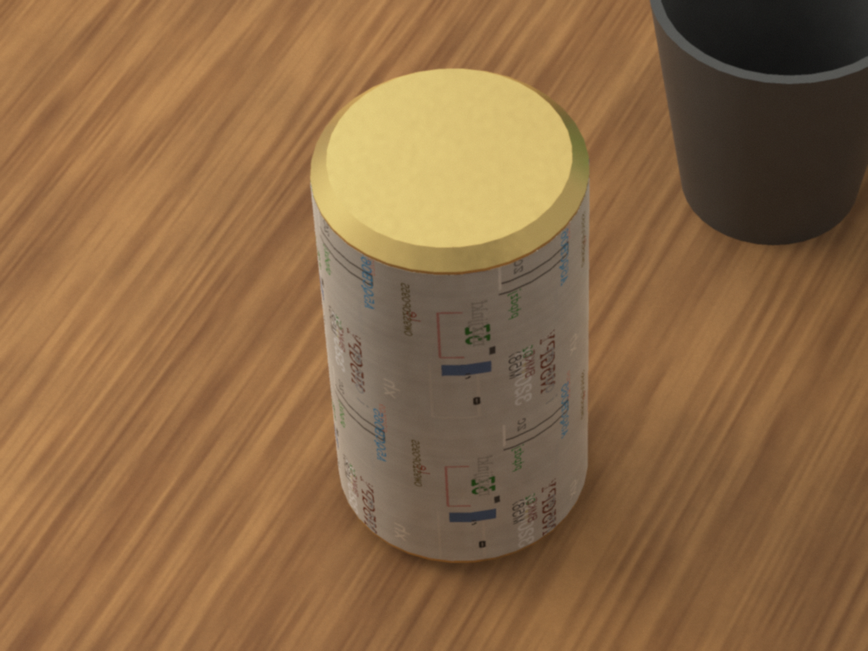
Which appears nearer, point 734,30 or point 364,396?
point 364,396

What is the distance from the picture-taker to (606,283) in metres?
0.826

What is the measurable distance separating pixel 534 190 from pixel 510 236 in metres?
0.015

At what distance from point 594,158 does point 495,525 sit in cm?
15.0

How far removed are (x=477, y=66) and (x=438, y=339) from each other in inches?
8.19

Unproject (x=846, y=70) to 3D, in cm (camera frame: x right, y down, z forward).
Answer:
(10.8, -6.7, 77.1)

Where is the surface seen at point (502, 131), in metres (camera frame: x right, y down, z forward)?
(0.016, -0.046, 0.697)

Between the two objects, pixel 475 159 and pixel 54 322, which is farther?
pixel 54 322

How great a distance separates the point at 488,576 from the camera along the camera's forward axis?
76.3cm

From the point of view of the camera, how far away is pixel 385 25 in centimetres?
89.6

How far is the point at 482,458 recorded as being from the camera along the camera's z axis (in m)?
0.728

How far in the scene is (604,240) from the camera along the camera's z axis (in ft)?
2.745

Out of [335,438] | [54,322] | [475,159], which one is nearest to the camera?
[475,159]

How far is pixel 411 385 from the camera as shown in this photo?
708 mm

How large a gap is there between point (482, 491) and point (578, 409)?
0.032 metres

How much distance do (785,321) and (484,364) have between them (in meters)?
0.143

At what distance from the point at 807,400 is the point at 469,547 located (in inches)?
4.22

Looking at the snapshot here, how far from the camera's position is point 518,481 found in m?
0.740

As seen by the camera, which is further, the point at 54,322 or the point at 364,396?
the point at 54,322

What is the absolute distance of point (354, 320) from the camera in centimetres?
70.2

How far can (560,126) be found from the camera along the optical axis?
0.697 meters

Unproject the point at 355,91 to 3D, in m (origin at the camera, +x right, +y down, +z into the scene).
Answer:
(-0.023, -0.070, 0.879)

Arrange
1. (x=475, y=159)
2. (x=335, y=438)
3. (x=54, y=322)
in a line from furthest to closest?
1. (x=54, y=322)
2. (x=335, y=438)
3. (x=475, y=159)
